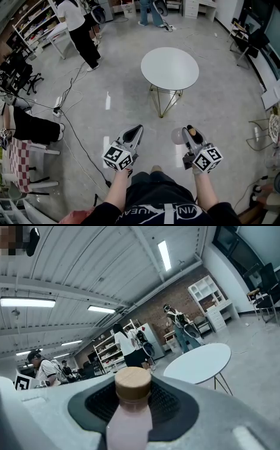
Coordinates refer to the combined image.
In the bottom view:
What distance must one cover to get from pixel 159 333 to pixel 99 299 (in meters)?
2.885

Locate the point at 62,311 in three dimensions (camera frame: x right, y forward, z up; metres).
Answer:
(-2.549, 2.341, 0.836)

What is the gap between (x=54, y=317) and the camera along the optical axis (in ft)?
7.696

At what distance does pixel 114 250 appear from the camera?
4.758 ft

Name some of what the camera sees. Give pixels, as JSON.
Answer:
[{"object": "pink bottle", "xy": [128, 430]}]

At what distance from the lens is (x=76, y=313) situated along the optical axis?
9.558 ft

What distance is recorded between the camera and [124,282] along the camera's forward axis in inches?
105.91

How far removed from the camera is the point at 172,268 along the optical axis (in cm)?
303.7

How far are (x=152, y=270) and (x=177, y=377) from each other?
3.385 meters

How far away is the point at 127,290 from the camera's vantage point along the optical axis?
10.601 feet

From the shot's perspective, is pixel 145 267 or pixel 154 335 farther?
pixel 154 335

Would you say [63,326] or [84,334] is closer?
[63,326]

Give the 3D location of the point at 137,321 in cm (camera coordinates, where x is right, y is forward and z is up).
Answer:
(-14.6, 439.4, 80.8)

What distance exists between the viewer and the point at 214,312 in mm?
2591

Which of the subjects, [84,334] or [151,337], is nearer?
[151,337]

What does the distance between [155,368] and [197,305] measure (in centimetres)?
301.3

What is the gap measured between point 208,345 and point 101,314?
168.55 inches

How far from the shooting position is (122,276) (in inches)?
93.93
